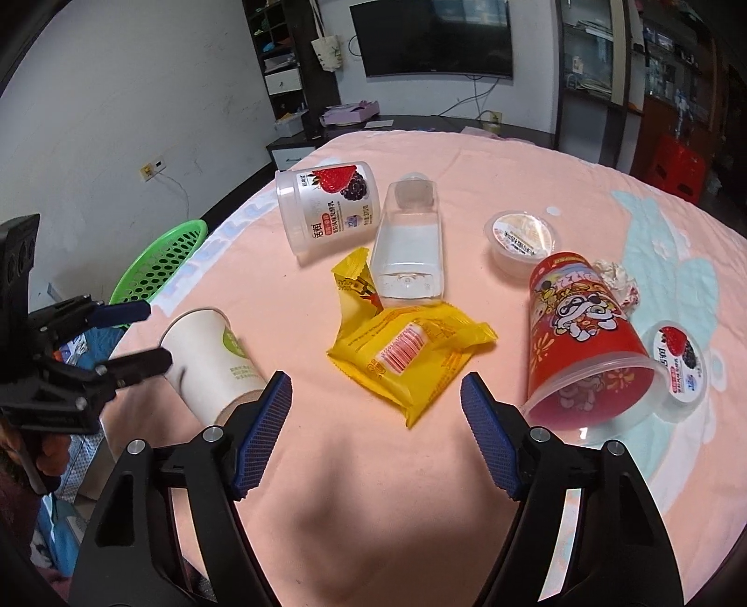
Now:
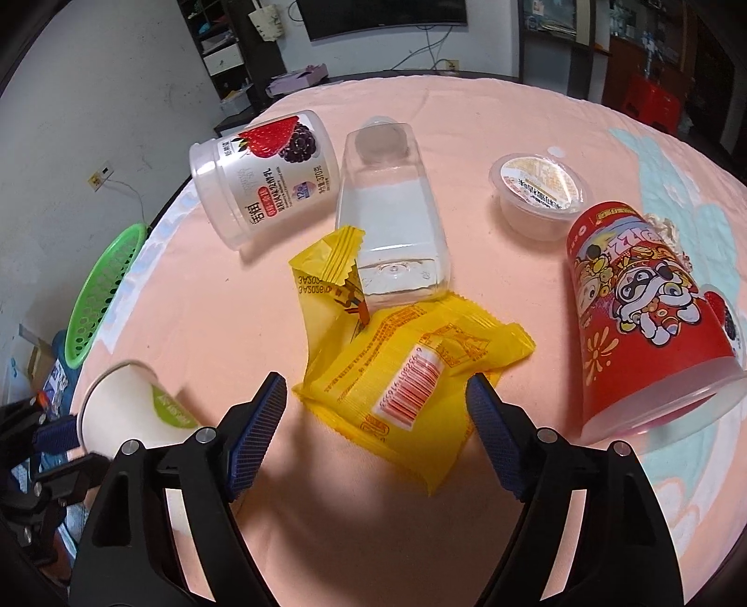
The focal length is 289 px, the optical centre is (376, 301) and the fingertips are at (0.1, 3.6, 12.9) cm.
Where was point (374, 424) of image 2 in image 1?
[376, 365]
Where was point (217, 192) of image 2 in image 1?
[293, 210]
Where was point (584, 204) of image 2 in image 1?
[552, 252]
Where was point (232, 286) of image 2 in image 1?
[288, 281]
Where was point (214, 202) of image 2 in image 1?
[289, 218]
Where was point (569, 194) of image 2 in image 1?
[544, 245]
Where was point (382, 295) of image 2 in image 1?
[397, 299]
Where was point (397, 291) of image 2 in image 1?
[407, 298]
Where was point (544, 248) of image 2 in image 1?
[519, 282]
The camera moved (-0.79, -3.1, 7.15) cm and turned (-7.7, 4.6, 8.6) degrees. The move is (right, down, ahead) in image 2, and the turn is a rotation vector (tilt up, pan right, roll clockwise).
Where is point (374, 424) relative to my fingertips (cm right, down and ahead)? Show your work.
Same point in image 1: (376, 365)
Lens distortion: small
With the camera's turn undone = (376, 365) rotated by (7.7, -4.6, -8.6) degrees = (360, 326)
Parallax in y = 326 − 424 = -98 px
Pixels from centre = 326 − 301 = 25 px
Depth = (focal length × move down − pixels from centre × move ahead) ÷ parallax = (289 × (-3.1) − 25 × 7.15) ÷ (-98) = (-895.9 − 178.75) ÷ (-98) = -1074.65 ÷ (-98) = 11.0 cm
Right of the camera ≈ -0.1 cm
Down from the camera ≈ 5.0 cm
From the fingertips = (right, down, depth) − fingertips = (-0.1, 5.0, 11.0) − (0.1, 3.6, 12.9) = (-0.2, 1.4, -1.9) cm
Between the fingers? yes
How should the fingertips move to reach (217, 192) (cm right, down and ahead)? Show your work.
Same point in image 1: (293, 210)
Lens distortion: too large to triangulate
Depth by eye ≈ 14.9 cm
Right of the camera ≈ -9.8 cm
Down from the camera ≈ -6.7 cm
From the fingertips = (right, down, depth) − fingertips = (-9.8, -6.7, 14.9) − (0.1, 3.6, 12.9) = (-9.9, -10.3, 2.0) cm
Between the fingers? no
